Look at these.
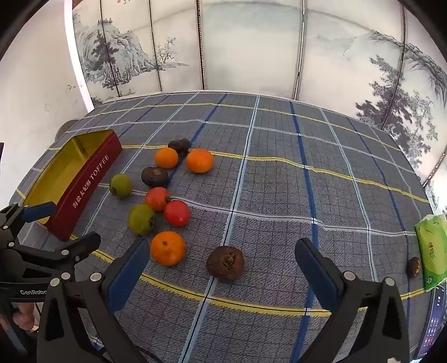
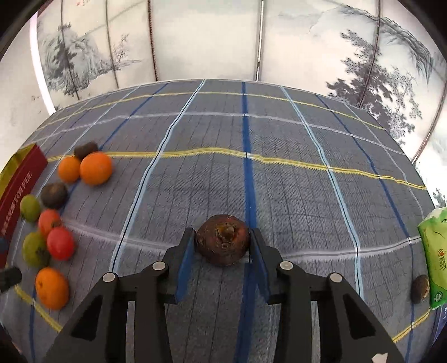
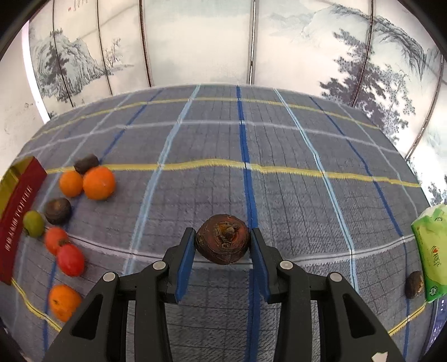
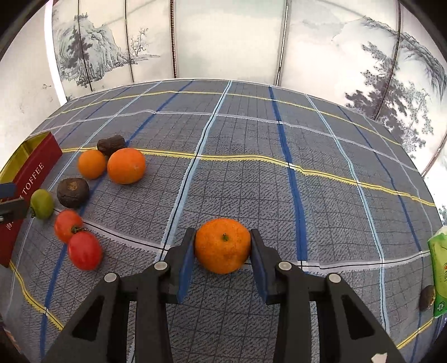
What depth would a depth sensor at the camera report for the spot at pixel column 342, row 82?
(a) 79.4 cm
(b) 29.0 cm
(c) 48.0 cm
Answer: (c)
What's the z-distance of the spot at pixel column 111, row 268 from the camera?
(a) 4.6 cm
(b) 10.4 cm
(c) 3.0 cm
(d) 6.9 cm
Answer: (b)
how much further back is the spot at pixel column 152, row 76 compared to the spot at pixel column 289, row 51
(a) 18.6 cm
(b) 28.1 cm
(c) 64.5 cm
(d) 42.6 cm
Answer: (b)
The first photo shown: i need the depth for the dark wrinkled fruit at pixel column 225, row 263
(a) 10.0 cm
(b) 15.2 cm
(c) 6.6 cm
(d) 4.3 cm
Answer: (b)
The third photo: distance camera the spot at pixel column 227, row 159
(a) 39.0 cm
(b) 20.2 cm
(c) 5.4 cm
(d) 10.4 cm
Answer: (b)
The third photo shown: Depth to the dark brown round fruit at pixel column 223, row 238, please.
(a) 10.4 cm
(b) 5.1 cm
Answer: (a)
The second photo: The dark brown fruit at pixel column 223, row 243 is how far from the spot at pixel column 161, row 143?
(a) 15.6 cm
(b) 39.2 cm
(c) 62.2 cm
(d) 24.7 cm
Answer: (a)
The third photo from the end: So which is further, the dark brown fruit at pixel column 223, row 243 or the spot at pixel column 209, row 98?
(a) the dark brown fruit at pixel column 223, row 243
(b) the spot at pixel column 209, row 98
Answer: (b)
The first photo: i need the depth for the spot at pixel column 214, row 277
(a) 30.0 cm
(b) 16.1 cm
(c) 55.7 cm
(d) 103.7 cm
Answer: (b)
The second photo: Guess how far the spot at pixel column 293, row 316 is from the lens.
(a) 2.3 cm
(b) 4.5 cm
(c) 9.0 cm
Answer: (b)
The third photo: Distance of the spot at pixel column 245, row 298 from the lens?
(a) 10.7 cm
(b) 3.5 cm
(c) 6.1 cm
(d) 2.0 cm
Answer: (a)
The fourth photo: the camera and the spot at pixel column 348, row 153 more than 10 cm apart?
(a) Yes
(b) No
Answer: (a)
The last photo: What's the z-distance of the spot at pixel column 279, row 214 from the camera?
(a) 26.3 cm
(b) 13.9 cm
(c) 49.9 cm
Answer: (b)
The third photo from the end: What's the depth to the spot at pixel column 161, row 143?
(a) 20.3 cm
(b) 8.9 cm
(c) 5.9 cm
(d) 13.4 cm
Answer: (a)
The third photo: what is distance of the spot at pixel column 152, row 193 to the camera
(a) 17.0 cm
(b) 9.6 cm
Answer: (a)
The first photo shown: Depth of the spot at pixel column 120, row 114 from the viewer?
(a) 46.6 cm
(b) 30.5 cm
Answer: (a)
